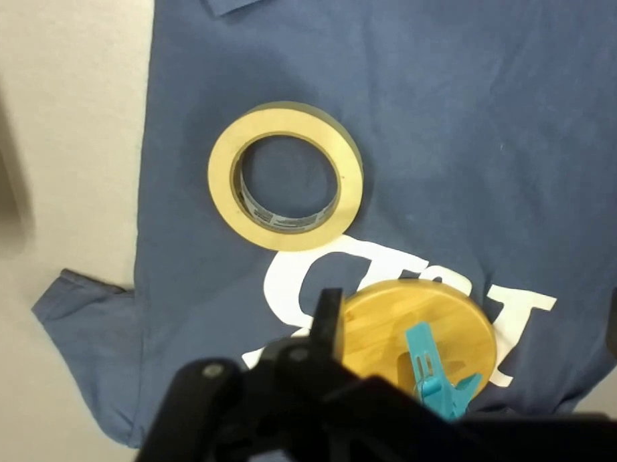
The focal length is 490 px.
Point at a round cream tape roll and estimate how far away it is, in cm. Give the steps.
Pixel: (280, 233)
Edges: (208, 176), (362, 176)
Apparent span = 362 - 208 = 154 px
Real span ≈ 11.2 cm
Distance = focal length × real span / apparent span = 490 × 11.2 / 154 = 35.6 cm
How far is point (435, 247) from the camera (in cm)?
40.7
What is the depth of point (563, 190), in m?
0.384
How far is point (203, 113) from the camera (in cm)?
36.1
